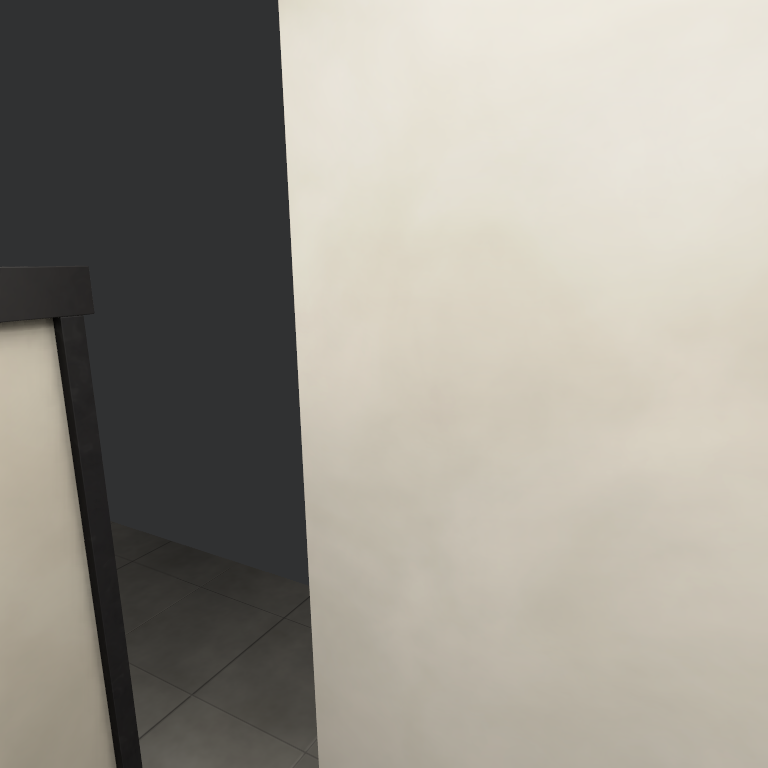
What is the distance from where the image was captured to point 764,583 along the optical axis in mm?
635

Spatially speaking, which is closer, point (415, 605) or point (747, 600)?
point (747, 600)

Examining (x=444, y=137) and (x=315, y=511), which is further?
(x=315, y=511)

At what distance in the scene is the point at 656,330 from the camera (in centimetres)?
64.1

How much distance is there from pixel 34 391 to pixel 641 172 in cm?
91.6

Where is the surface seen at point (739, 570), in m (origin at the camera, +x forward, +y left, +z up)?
(0.645, -0.406, -0.213)

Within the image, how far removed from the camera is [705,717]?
69.6 centimetres

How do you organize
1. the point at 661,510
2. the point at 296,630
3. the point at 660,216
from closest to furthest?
the point at 660,216 < the point at 661,510 < the point at 296,630

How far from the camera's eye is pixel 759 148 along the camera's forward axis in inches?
22.17

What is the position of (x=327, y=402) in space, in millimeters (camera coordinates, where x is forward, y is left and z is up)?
(895, 90, -29)

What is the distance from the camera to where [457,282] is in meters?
0.748

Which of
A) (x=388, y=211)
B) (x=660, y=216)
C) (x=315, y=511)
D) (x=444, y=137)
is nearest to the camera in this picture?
(x=660, y=216)

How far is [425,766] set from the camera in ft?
3.078

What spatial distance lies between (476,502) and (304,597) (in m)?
1.445

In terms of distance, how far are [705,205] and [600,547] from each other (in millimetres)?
421

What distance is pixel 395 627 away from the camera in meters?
0.914

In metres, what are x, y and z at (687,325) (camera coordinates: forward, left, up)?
(0.624, -0.335, 0.065)

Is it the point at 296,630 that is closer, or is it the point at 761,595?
the point at 761,595

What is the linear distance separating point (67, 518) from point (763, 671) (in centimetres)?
103.2

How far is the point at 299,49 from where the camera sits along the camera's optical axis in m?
0.800

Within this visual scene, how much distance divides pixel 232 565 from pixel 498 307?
1.908 meters

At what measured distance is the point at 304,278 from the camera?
2.859 feet

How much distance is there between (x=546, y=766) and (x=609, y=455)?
48.8 centimetres
